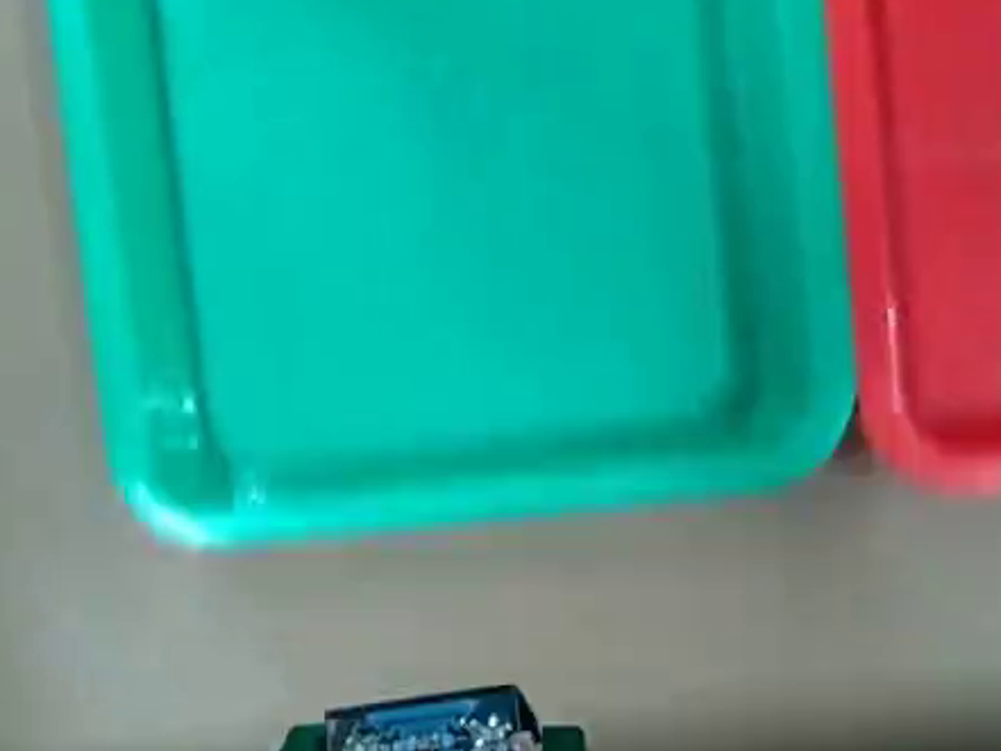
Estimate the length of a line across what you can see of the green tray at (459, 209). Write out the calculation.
True size ~ 26.5 cm
Edges: (77, 230), (833, 166)
Size in the image = sqrt((833 - 77)**2 + (230 - 166)**2) = 759 px
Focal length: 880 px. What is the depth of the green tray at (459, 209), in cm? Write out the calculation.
Depth = focal length * true size / size in the image = 880 * 26.5 / 759 = 30.7 cm
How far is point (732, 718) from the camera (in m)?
0.339
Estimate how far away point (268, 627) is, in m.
0.347
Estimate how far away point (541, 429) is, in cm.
33.4
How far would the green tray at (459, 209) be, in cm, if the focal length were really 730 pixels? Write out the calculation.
Depth = focal length * true size / size in the image = 730 * 26.5 / 759 = 25.5 cm
